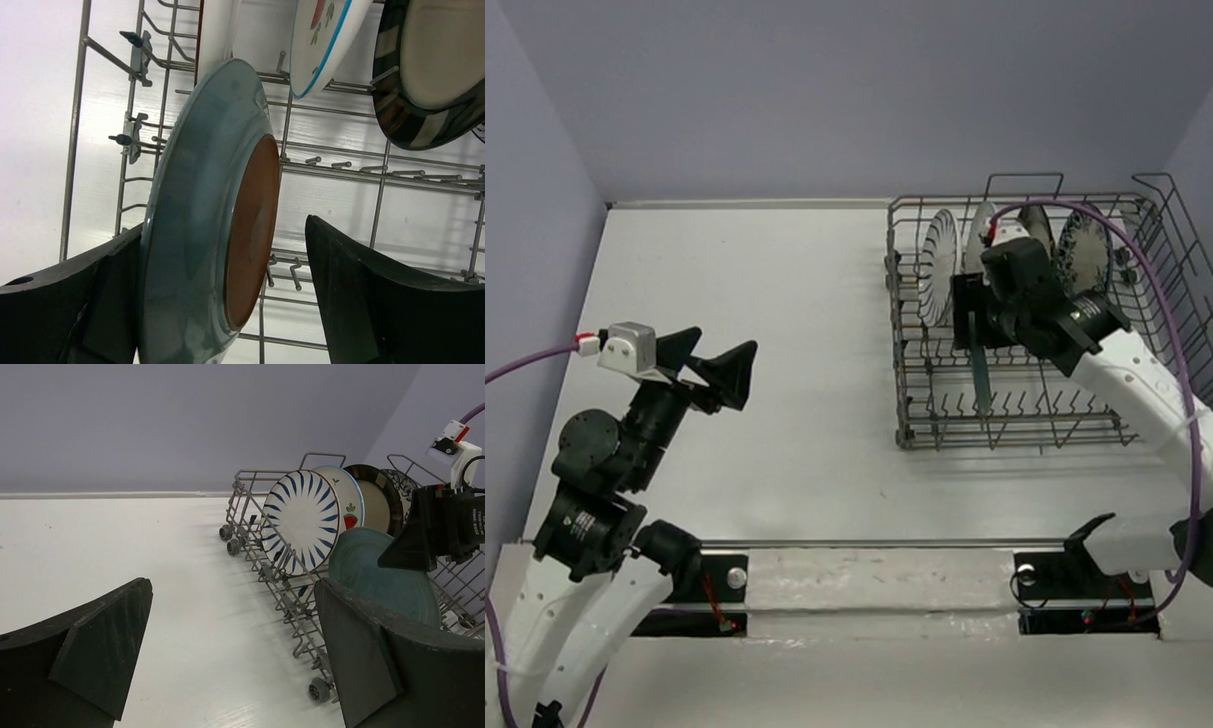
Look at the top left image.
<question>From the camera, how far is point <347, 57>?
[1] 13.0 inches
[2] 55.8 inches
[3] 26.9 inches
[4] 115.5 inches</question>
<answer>[1] 13.0 inches</answer>
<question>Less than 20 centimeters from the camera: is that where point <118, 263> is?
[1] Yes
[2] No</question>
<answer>[1] Yes</answer>
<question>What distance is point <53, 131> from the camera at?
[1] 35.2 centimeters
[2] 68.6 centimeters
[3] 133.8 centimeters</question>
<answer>[1] 35.2 centimeters</answer>
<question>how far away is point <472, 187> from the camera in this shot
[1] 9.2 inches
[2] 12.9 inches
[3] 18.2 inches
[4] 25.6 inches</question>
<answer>[2] 12.9 inches</answer>
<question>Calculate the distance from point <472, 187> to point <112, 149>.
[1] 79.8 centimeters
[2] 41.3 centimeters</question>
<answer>[2] 41.3 centimeters</answer>
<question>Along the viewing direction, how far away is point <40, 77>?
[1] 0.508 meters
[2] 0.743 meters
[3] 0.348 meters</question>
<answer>[3] 0.348 meters</answer>
